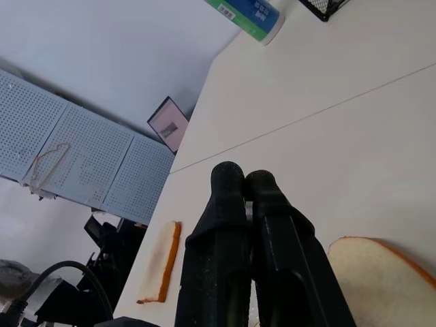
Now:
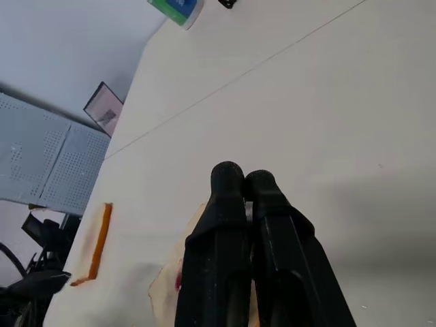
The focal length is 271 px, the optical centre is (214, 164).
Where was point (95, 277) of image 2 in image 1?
[164, 300]
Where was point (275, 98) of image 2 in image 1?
[412, 129]
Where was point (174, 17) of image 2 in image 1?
[253, 32]
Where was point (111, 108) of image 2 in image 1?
[174, 122]
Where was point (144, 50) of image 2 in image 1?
[212, 66]
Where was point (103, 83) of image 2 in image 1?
[168, 97]
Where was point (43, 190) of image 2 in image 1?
[106, 196]
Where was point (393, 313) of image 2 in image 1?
out of view
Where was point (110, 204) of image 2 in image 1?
[179, 223]
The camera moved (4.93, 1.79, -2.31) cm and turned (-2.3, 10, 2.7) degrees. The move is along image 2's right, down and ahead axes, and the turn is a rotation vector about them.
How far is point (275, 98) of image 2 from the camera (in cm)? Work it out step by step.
In image 1: (412, 129)
Lens distortion: small
With the camera's turn undone = (412, 129) rotated by (2.3, -10, -2.7) degrees = (346, 115)
Shift in x = 346 - 275 = 71 px
Pixels from centre = 346 - 214 = 132 px
Depth = (focal length * move right - pixels from centre * move ahead) / shift = (271 * 4.93 - 132 * (-2.31)) / 71 = (1336.03 - (-304.92)) / 71 = 1640.95 / 71 = 23.1 cm
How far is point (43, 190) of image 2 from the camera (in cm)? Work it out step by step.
In image 1: (106, 196)
Lens distortion: small
With the camera's turn undone = (106, 196) rotated by (2.3, -10, -2.7) degrees = (49, 194)
Shift in x = 49 - 43 = 6 px, too small to triangulate
Estimated depth ~ 136.4 cm
